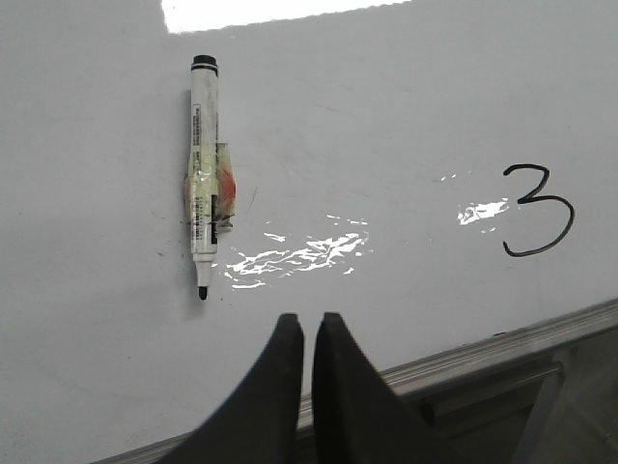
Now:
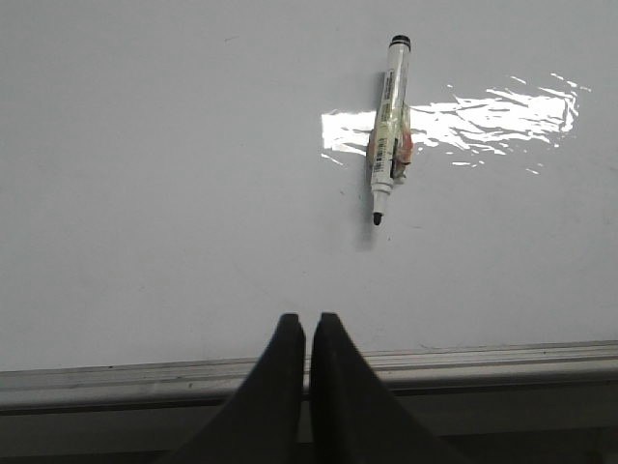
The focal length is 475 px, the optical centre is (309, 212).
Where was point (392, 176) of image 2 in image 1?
[214, 239]
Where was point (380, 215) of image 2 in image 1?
[206, 288]
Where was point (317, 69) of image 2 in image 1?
[104, 92]
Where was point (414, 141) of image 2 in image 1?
[237, 180]
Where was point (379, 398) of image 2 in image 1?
on the gripper
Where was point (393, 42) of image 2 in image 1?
[195, 65]
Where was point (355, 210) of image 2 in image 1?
[179, 273]
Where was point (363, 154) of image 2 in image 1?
[179, 202]
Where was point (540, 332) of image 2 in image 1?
[374, 360]
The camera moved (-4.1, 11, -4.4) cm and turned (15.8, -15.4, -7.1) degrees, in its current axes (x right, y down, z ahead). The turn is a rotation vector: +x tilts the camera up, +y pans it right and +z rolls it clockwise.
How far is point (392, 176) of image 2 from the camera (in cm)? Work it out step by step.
Same point in image 1: (214, 239)
Lens distortion: small
Corrected for the turn = (214, 239) rotated by (-15.8, 15.4, 7.1) degrees = (331, 370)
Disparity in y = 370 − 176 = 194 px
Pixels from centre = 370 − 212 = 158 px
Depth = (focal length × move down − pixels from centre × move ahead) / disparity = (475 × 11 − 158 × (-4.4)) / 194 = (5225 − (-695.2)) / 194 = 5920.2 / 194 = 30.5 cm
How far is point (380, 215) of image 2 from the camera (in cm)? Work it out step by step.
Same point in image 1: (206, 288)
Lens distortion: small
Corrected for the turn = (206, 288) rotated by (-15.8, 15.4, 7.1) degrees = (315, 422)
Disparity in y = 422 − 215 = 207 px
Pixels from centre = 422 − 212 = 210 px
Depth = (focal length × move down − pixels from centre × move ahead) / disparity = (475 × 11 − 210 × (-4.4)) / 207 = (5225 − (-924)) / 207 = 6149 / 207 = 29.7 cm
